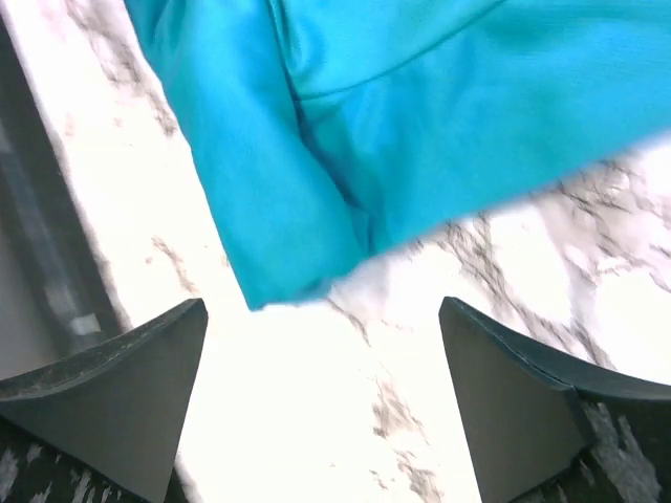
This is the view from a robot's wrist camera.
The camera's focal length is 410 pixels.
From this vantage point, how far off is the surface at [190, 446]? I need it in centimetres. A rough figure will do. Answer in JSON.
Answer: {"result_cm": 31}
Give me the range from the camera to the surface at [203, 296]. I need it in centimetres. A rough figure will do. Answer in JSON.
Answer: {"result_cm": 27}
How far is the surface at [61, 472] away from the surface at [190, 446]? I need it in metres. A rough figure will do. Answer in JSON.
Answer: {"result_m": 0.27}
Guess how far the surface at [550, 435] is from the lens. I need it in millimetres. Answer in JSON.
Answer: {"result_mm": 73}
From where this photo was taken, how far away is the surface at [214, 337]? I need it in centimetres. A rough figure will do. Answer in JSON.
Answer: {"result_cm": 28}
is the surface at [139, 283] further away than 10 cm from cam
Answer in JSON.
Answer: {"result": true}
